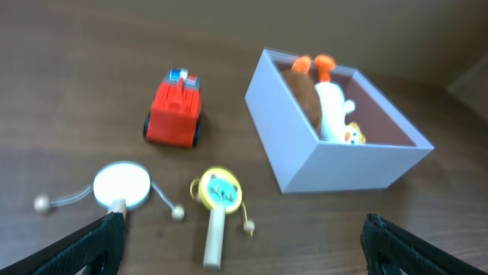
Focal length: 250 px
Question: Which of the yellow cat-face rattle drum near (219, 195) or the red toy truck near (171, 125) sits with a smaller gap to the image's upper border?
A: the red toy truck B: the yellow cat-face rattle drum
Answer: A

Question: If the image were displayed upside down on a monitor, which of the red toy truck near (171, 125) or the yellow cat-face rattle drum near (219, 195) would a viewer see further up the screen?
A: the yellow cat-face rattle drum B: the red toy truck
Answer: A

